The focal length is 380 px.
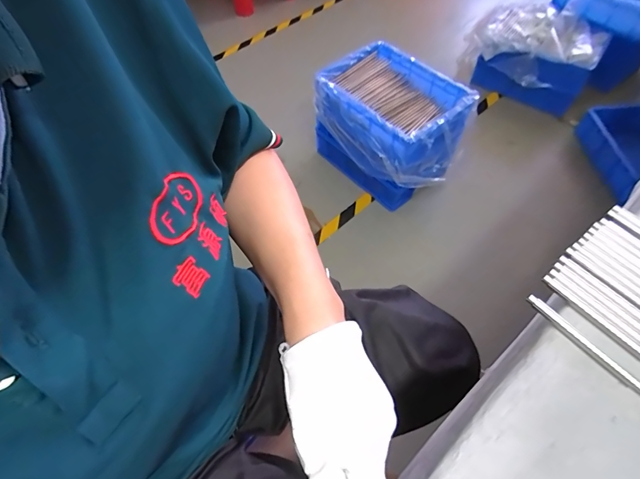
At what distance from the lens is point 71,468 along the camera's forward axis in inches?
6.32

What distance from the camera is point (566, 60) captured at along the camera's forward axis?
1.271 m

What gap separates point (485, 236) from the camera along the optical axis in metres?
1.340

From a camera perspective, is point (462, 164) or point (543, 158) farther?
point (543, 158)

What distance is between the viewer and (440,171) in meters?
1.170

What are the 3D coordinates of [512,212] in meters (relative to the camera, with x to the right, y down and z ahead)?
(0.681, -0.097, 1.343)

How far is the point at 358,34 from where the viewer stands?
1937mm

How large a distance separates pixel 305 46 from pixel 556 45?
120.5 cm

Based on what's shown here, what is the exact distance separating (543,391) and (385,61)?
1.168 meters

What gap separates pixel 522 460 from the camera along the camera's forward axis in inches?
8.86

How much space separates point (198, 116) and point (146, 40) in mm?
46

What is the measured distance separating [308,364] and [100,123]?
6.76 inches

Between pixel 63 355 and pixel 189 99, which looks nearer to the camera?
pixel 63 355

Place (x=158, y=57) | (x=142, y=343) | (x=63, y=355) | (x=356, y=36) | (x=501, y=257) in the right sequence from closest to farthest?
(x=63, y=355) < (x=142, y=343) < (x=158, y=57) < (x=501, y=257) < (x=356, y=36)

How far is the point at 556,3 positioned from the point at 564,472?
1660mm

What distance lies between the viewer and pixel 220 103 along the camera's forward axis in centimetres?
23.3

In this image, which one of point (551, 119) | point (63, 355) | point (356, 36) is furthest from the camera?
point (356, 36)

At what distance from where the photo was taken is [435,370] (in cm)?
44.5

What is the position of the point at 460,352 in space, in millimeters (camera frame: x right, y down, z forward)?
(170, 137, 460)

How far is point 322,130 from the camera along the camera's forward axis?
1.265 m

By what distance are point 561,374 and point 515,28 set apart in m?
1.415

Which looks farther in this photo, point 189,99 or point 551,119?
point 551,119

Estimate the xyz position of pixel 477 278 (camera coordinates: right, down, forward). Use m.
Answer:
(0.565, 0.141, 1.358)
